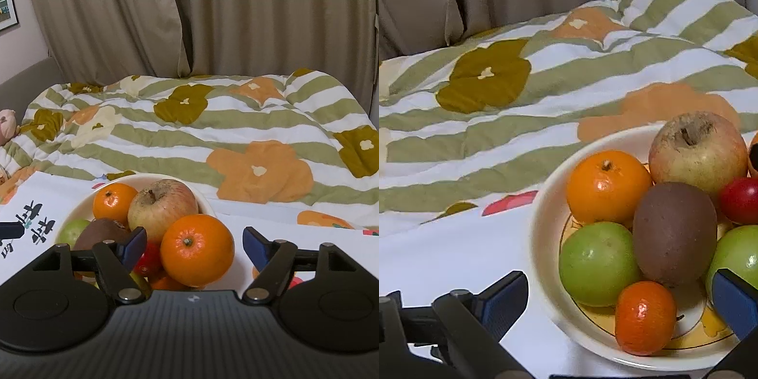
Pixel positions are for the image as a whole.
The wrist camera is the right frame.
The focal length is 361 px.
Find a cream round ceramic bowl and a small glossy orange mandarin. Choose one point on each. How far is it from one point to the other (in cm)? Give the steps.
Cream round ceramic bowl: pixel (547, 246), depth ≈ 24.5 cm
Small glossy orange mandarin: pixel (646, 317), depth ≈ 17.0 cm
Gap across the image ≈ 6.8 cm
Depth gap = 24.5 − 17.0 = 7.5 cm
Total distance = √(gap across the image² + depth gap²) = √(6.8² + 7.5²) = 10.1 cm
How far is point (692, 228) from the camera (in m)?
0.190
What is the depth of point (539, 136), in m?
0.638
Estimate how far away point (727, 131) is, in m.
0.232
